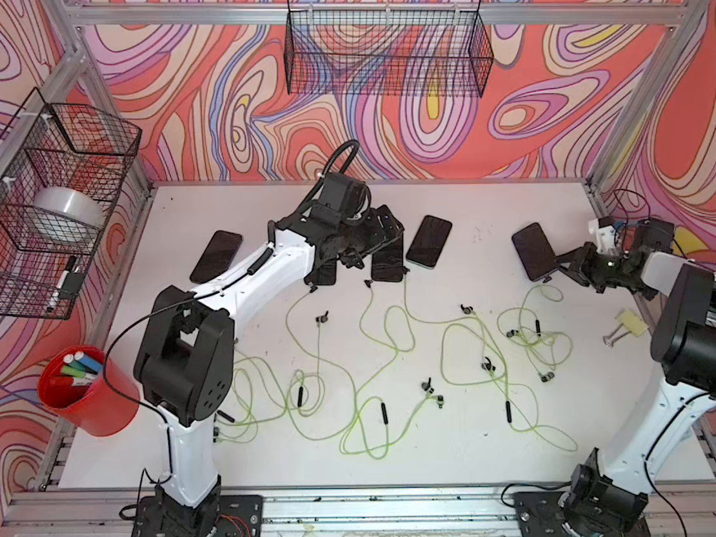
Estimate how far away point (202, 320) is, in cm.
52.6
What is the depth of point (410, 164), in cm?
123.0
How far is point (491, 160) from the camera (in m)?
1.219
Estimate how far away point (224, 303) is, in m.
0.518
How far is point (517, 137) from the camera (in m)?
1.166
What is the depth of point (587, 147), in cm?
119.6
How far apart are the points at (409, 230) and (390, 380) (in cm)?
37.5
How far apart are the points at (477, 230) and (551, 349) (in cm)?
31.7
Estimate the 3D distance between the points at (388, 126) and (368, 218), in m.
0.406
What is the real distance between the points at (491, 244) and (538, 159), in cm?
29.3
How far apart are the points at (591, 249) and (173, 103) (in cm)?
94.6
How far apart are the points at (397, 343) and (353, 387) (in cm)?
12.4
